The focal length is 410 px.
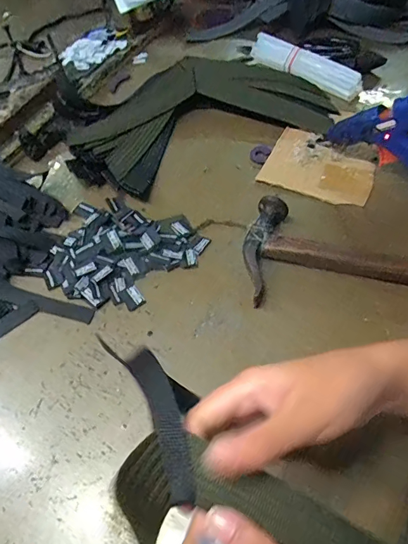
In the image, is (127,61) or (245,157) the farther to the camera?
(127,61)

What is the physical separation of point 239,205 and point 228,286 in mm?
118

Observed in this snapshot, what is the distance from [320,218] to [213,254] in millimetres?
128

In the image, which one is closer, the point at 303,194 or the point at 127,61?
the point at 303,194

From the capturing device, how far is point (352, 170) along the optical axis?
0.49m

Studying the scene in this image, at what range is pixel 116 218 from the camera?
476 mm

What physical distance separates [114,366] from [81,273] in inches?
4.32

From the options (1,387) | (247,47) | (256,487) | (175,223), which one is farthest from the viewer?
(247,47)

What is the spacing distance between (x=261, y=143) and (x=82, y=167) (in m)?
0.23

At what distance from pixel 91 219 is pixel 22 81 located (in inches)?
11.05

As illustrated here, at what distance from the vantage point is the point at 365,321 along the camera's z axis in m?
0.38

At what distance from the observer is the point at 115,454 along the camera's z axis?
326mm

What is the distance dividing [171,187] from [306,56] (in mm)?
295

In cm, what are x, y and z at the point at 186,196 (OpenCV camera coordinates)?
(-2.1, -9.1, 49.5)

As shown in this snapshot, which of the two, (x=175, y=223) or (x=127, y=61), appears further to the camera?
(x=127, y=61)

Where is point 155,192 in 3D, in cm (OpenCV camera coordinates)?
(-6.0, -9.8, 51.0)

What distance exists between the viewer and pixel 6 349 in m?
0.39

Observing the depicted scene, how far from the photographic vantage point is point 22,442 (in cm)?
33.5

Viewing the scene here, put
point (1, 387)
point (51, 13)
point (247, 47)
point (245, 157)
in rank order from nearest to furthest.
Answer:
point (1, 387), point (245, 157), point (247, 47), point (51, 13)

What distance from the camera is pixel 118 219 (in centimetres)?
47.5

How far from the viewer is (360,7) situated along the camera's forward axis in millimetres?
683

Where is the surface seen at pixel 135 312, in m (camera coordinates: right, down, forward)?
(-0.067, 0.039, 0.404)

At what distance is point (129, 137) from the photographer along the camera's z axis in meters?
0.54
